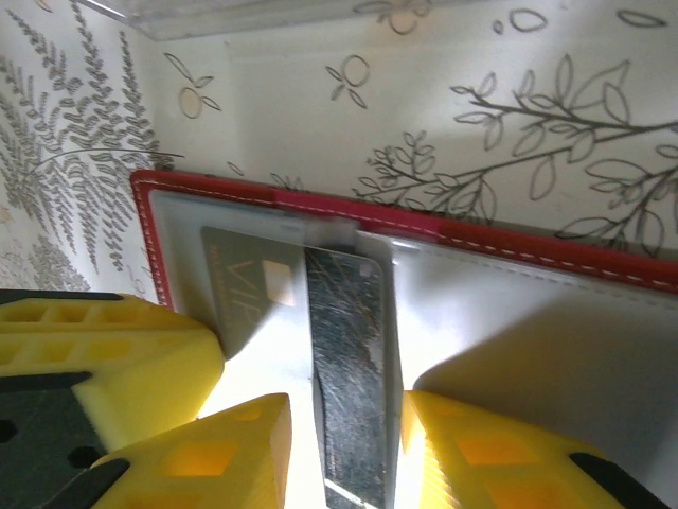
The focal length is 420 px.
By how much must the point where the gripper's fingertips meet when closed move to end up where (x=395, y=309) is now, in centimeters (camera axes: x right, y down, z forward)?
(1.0, -2.4, -0.4)

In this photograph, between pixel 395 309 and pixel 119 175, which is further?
pixel 119 175

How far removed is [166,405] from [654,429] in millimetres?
106

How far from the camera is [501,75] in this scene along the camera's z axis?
0.065 meters

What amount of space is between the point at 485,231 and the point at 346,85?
0.127 ft

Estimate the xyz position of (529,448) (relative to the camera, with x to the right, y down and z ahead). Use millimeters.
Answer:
(30, 31, 65)

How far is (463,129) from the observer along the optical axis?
0.071 m

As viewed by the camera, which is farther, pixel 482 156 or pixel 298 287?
pixel 298 287

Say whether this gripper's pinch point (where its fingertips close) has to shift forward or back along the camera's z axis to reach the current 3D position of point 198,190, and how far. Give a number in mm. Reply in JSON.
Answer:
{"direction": "forward", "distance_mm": 23}

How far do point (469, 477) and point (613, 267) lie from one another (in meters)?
0.039

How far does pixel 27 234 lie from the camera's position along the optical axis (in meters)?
0.222

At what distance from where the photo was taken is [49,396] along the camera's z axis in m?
0.087

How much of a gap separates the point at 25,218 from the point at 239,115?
181 mm

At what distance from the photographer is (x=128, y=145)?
13.3 centimetres

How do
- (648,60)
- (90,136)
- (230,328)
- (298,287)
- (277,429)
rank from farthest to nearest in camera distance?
1. (90,136)
2. (230,328)
3. (298,287)
4. (277,429)
5. (648,60)

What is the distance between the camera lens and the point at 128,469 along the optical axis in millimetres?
61

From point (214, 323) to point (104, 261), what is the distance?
8.0 centimetres

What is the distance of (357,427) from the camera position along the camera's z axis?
0.109 m

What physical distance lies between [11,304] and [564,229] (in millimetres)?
141

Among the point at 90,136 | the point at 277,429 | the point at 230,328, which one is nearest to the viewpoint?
the point at 277,429

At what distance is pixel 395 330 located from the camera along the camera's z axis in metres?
0.092

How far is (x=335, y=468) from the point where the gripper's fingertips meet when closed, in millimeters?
39

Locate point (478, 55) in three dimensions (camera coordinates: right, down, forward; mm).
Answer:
(22, -32, 66)

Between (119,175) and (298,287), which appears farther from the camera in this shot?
(119,175)

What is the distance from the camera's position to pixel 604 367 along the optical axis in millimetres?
71

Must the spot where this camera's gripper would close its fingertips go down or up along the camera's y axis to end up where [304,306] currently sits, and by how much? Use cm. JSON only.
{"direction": "up", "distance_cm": 2.3}

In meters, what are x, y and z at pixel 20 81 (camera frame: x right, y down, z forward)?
(-0.125, -0.067, 0.159)
